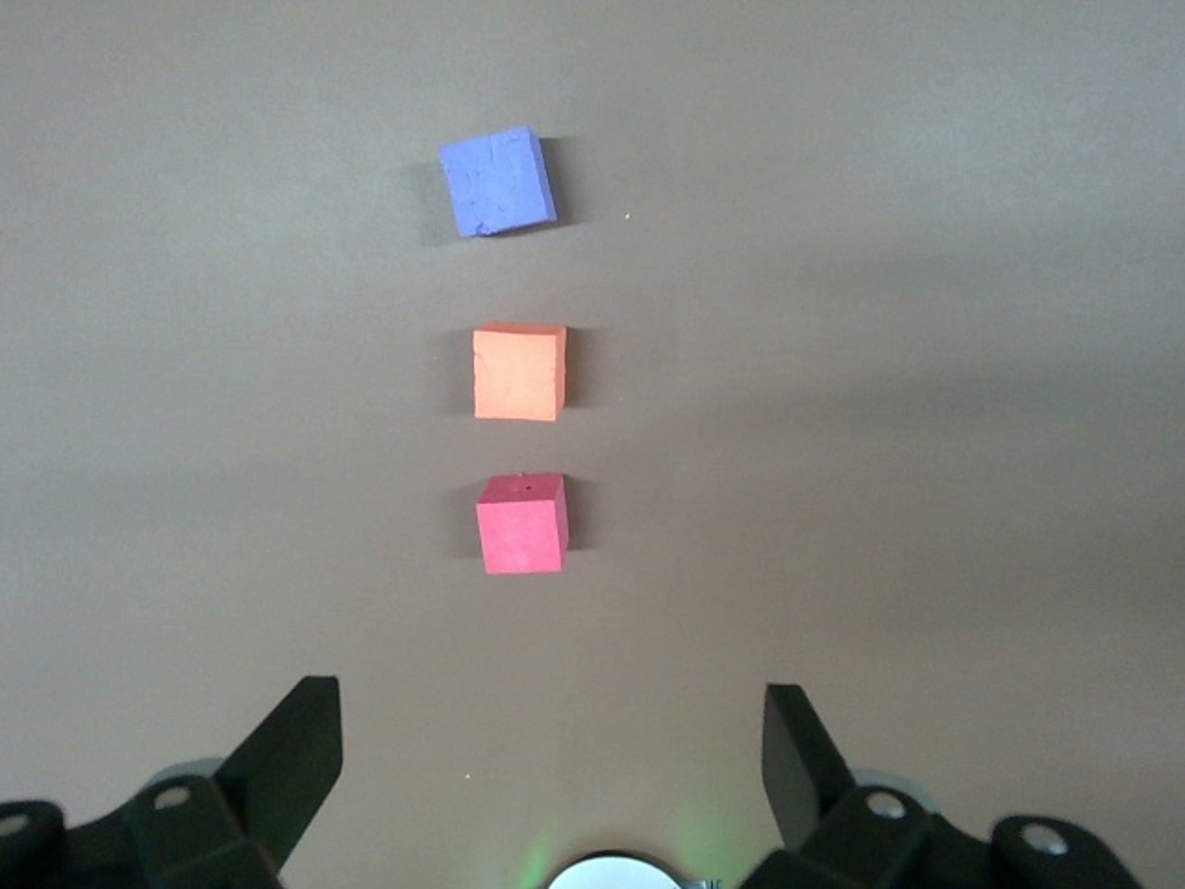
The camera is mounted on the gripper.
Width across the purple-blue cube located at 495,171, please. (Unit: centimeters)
~6.4 centimeters

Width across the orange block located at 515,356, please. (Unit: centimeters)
~6.3 centimeters

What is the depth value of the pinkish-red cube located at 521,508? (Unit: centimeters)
~53.9 centimeters

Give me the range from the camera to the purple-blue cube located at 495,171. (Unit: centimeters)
~46.6 centimeters

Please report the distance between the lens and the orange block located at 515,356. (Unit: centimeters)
~50.2 centimeters

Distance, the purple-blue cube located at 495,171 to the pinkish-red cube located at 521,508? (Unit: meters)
~0.237 meters

